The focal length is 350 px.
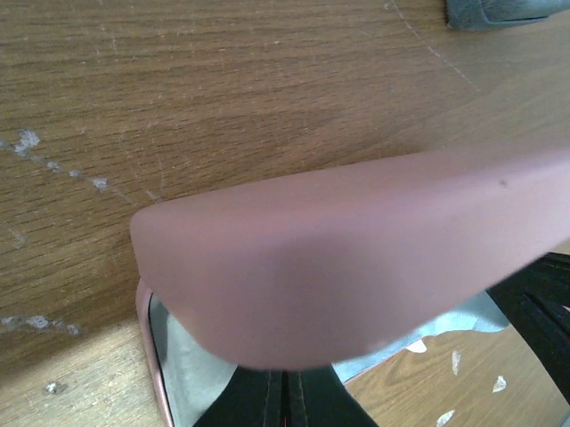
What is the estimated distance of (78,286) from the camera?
0.093 meters

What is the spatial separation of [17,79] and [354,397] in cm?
17.0

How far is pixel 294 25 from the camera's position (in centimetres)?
11.6

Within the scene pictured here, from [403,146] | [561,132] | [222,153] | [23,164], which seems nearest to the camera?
[23,164]

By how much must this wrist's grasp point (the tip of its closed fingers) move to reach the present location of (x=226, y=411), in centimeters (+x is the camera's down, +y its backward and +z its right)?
(-0.4, 4.2, -1.0)

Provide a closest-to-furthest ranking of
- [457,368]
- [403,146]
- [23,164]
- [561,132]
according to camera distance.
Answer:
1. [23,164]
2. [403,146]
3. [457,368]
4. [561,132]

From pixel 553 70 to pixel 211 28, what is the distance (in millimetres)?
228

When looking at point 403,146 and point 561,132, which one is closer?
point 403,146

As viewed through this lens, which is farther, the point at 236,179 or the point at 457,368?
the point at 457,368

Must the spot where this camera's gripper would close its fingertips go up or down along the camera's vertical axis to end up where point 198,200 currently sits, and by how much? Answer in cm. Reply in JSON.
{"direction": "up", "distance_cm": 3.9}

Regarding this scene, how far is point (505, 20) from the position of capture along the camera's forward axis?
5.88 inches

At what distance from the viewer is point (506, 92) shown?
0.633 ft

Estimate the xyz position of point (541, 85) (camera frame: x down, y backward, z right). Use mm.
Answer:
(-81, -213, 159)

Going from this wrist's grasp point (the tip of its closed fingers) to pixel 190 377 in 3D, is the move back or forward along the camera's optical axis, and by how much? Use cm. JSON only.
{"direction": "forward", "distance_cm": 1.8}

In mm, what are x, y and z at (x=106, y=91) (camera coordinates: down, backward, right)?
(-33, -90, -46)

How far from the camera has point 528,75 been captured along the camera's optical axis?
0.203 m

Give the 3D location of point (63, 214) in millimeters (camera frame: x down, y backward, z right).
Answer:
(-1, -89, -56)

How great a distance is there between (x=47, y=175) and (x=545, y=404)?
39.9 cm

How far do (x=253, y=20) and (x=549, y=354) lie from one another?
155 mm

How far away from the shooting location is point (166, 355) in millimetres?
107

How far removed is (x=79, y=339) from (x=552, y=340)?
0.156m

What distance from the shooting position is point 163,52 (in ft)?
0.313

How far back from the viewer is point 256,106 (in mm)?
113

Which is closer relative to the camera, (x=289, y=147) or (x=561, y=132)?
(x=289, y=147)

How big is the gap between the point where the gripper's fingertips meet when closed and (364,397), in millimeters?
95

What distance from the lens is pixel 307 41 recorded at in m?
0.120
